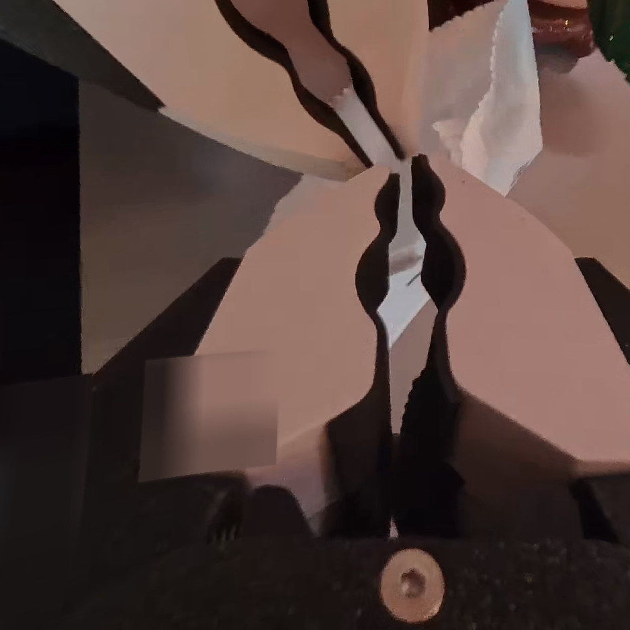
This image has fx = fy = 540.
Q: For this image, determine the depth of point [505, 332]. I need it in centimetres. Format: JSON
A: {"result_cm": 7.8}
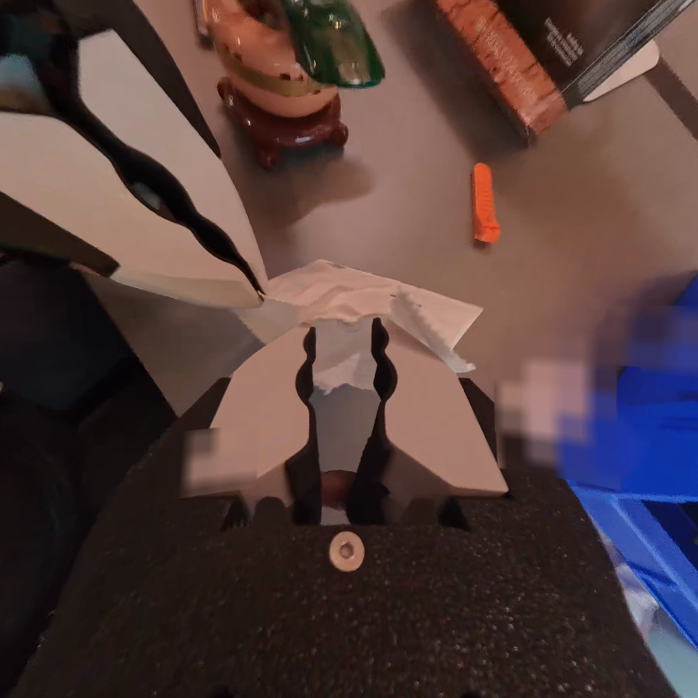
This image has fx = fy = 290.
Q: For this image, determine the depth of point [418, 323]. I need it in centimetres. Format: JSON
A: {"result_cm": 11.5}
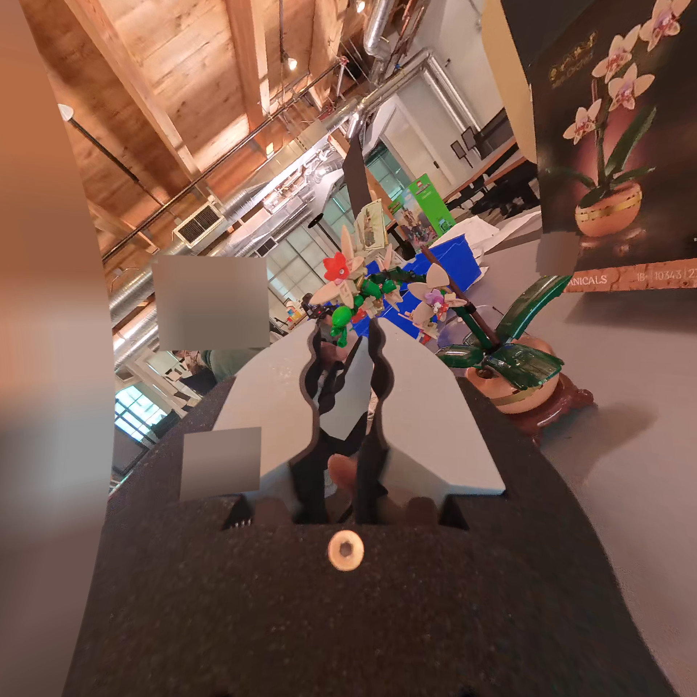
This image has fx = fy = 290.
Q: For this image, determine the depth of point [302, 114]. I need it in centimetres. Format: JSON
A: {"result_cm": 473.5}
